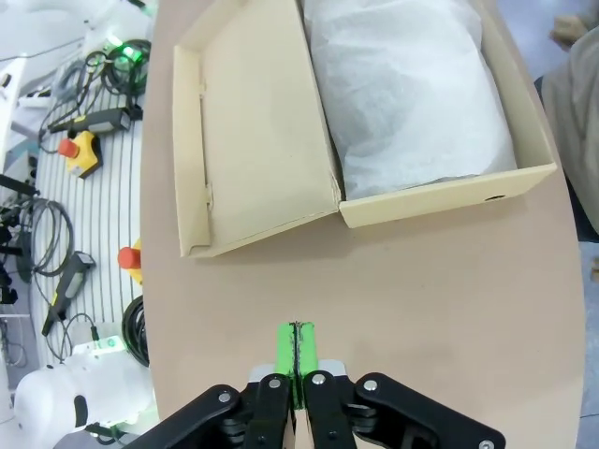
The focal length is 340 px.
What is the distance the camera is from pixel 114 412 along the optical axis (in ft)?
1.596

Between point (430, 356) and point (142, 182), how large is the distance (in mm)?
467

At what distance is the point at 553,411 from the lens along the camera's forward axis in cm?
30.5

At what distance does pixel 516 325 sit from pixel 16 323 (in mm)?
2039

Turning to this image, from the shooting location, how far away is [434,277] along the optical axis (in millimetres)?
369

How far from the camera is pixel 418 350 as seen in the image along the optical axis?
0.362 meters

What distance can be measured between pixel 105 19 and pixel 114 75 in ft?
0.476

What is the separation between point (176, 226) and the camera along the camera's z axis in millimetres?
457

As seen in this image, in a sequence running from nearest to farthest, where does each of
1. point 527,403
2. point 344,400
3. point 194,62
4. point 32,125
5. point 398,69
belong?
point 344,400
point 398,69
point 527,403
point 194,62
point 32,125

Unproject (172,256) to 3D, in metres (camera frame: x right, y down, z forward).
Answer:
(-0.176, 0.031, 0.452)

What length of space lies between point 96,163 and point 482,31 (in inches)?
30.30

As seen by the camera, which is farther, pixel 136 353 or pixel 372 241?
pixel 136 353

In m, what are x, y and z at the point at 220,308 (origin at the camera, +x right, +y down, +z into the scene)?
(-0.101, 0.095, 0.424)

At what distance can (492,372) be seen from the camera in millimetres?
336

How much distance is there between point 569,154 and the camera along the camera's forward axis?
433 millimetres

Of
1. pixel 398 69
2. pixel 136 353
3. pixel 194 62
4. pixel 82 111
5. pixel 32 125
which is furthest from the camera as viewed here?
pixel 32 125

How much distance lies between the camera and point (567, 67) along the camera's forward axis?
374 mm

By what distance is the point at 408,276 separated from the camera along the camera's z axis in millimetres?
377

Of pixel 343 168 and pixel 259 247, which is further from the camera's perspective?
pixel 259 247

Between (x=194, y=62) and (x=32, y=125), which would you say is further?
(x=32, y=125)

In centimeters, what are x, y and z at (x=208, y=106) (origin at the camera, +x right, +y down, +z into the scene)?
(-13.2, -18.7, 46.0)

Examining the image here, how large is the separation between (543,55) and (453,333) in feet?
5.738

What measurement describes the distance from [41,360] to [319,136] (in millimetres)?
881
